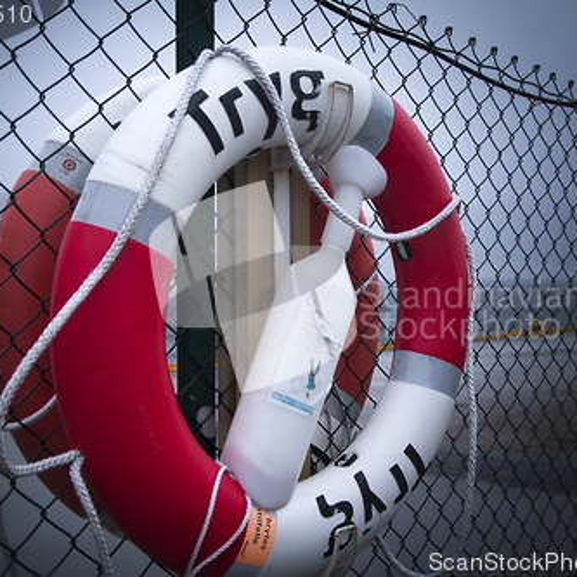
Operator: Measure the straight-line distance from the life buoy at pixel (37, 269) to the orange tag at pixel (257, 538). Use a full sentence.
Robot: From the life buoy at pixel (37, 269) to the orange tag at pixel (257, 538) it is 0.541 meters.
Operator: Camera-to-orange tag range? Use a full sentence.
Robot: The distance between the lens and the orange tag is 0.996 meters.
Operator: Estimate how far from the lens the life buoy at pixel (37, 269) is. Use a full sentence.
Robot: From the look of it, the life buoy at pixel (37, 269) is 1.081 meters from the camera.
